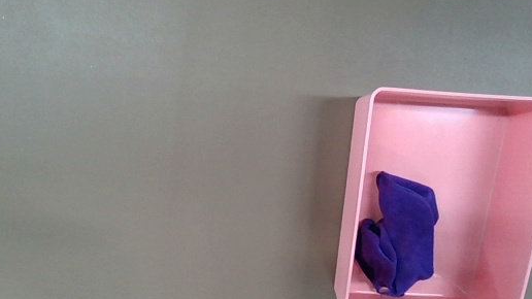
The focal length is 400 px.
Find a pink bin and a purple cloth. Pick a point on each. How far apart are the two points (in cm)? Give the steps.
Pink bin: at (485, 151), depth ≈ 58.1 cm
Purple cloth: at (395, 244), depth ≈ 55.9 cm
Gap in the image plane ≈ 19.5 cm
Depth gap = 58.1 - 55.9 = 2.2 cm
Total distance = sqrt(gap in the image plane^2 + depth gap^2) = sqrt(19.5^2 + 2.2^2) = 19.6 cm
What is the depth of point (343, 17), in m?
0.54
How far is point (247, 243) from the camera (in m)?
0.61
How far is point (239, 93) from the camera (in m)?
0.56
